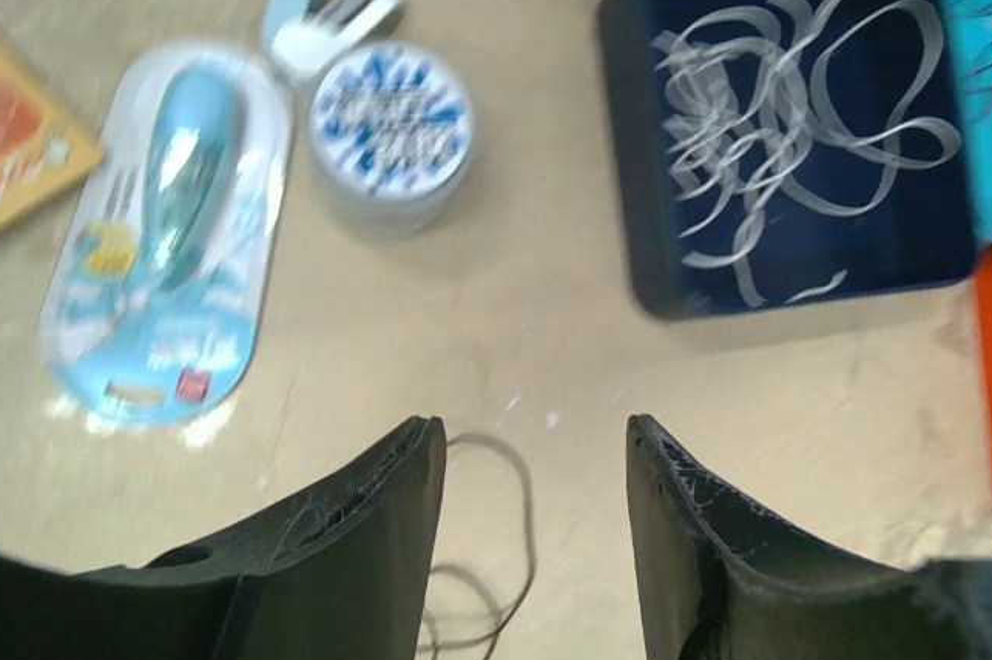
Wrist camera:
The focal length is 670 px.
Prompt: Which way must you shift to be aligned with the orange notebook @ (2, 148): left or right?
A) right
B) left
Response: B

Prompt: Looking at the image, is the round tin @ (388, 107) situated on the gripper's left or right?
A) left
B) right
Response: A

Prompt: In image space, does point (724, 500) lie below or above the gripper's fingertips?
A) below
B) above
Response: A

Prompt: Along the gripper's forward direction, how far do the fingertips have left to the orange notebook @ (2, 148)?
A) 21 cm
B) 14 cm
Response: B

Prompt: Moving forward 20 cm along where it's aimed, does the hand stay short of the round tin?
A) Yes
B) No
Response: B

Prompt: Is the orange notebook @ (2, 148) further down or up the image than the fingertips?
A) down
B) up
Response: B

